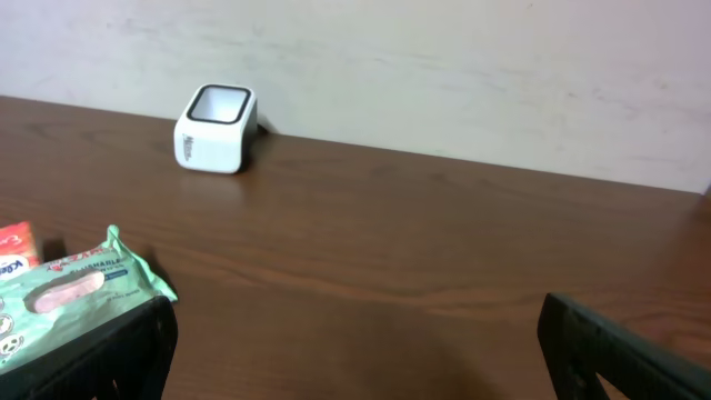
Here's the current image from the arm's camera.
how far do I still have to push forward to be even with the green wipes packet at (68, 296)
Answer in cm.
12.3 cm.
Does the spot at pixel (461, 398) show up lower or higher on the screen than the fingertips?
Lower.
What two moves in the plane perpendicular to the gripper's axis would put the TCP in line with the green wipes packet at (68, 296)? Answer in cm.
Left by 19.7 cm, then down by 9.3 cm.
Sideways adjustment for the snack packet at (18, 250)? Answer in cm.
Left by 26.1 cm.
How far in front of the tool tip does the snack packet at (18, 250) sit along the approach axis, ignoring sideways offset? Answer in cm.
16.2 cm.
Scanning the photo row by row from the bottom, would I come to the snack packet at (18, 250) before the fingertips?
No.
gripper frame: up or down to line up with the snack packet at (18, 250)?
Down.
